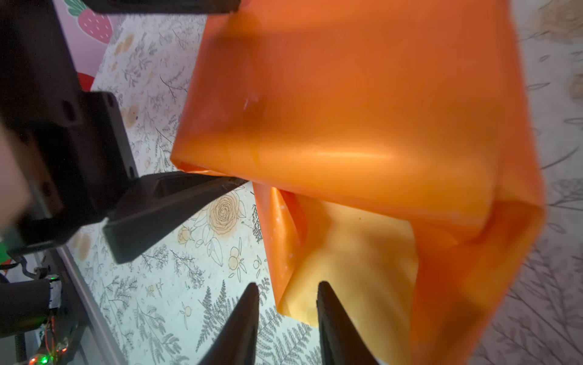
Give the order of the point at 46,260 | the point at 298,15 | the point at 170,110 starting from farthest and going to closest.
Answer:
the point at 46,260
the point at 170,110
the point at 298,15

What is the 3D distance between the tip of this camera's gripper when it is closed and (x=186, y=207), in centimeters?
7.1

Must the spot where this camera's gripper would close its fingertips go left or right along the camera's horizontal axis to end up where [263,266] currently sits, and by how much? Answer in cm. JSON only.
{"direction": "left", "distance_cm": 2.0}

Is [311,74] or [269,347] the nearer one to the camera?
[311,74]

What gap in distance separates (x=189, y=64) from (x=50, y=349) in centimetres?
38.8

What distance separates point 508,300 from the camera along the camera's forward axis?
9.6 cm

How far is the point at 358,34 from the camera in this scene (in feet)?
0.237

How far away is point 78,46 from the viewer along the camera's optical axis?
47.0 centimetres

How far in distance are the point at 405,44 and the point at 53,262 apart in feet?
1.716

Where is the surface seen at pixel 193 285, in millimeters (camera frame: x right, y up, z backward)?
(-90, -94, -194)

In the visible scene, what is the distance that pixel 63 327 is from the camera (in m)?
0.266

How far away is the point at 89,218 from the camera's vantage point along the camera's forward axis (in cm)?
10.3

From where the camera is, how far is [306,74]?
0.257 feet

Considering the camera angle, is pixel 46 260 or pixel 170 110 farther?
pixel 46 260

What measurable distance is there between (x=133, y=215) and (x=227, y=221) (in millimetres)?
95

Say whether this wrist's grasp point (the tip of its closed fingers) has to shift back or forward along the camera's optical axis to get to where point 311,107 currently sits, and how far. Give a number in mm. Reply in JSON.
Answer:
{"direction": "back", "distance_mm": 19}

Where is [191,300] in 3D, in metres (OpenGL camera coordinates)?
(-0.090, -0.106, -0.191)

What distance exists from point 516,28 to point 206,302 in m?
0.279

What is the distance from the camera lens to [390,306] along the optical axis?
0.382ft

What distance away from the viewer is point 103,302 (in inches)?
10.30

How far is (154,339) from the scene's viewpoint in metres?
0.205

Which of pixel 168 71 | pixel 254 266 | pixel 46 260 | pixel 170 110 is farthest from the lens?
pixel 46 260

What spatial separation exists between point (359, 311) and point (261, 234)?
85mm

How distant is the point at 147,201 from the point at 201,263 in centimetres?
10.5

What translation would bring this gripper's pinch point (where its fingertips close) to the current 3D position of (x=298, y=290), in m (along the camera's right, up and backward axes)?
(0.007, -0.019, -0.042)

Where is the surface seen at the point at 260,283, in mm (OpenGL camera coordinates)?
(-21, -76, -160)

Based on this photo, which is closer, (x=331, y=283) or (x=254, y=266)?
(x=331, y=283)
